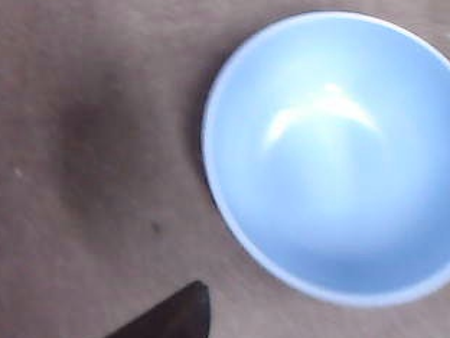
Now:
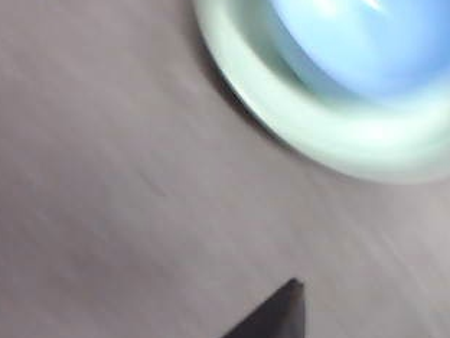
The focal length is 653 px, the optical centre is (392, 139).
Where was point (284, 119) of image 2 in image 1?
out of view
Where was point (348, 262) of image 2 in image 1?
out of view
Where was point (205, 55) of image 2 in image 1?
out of view
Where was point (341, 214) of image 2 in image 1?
out of view
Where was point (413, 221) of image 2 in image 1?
out of view
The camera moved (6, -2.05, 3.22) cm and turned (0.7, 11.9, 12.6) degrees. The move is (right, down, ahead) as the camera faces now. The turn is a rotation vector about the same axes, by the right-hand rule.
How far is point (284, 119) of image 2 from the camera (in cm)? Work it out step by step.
Match in image 1: out of view, so can't triangulate
Estimated depth ≈ 38.4 cm
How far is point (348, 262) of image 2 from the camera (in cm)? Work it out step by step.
Match in image 1: out of view, so can't triangulate
Estimated depth ≈ 36.7 cm
